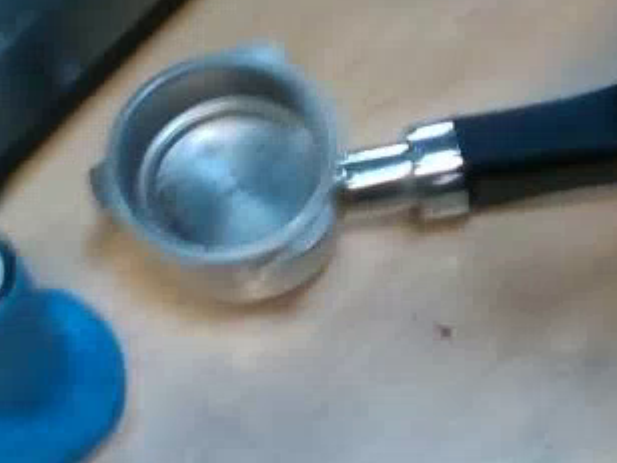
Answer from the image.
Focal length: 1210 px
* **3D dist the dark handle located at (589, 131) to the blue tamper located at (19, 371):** 0.16 m
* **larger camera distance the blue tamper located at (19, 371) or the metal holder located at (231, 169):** the metal holder
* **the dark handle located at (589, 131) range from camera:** 0.32 m
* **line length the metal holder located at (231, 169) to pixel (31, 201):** 0.06 m
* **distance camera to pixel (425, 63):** 0.36 m
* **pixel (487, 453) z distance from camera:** 0.30 m
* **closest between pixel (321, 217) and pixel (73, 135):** pixel (321, 217)
